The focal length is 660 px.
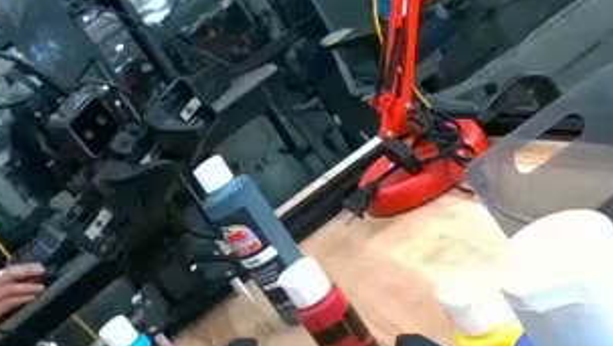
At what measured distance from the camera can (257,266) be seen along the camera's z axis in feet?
1.847

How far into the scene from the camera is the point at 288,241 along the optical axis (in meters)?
0.574

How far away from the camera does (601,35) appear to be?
11.561ft

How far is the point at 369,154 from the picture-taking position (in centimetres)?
86.7

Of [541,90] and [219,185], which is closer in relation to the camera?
[219,185]

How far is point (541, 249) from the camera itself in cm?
15.6

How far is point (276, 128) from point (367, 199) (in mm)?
4011

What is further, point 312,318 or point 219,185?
point 219,185

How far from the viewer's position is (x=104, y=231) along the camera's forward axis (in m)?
0.569

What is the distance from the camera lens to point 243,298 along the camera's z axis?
711 millimetres

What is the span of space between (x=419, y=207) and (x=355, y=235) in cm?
7.5

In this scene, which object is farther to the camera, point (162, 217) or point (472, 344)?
point (162, 217)

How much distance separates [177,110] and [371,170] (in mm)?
238

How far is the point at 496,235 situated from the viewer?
20.51 inches

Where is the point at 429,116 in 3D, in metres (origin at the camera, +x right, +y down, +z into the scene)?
(0.128, -0.057, 0.702)

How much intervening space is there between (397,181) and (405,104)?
8.8cm

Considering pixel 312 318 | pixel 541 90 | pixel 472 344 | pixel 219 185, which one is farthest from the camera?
pixel 541 90

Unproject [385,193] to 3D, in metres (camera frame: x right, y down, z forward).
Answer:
(0.079, 0.022, 0.672)

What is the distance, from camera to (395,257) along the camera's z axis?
0.588m

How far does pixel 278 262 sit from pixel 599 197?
25.5cm

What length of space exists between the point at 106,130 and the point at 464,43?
3673mm

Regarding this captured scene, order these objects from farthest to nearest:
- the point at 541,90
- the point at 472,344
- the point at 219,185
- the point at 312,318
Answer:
1. the point at 541,90
2. the point at 219,185
3. the point at 312,318
4. the point at 472,344

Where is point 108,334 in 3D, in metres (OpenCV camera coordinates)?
(-0.169, 0.138, 0.539)
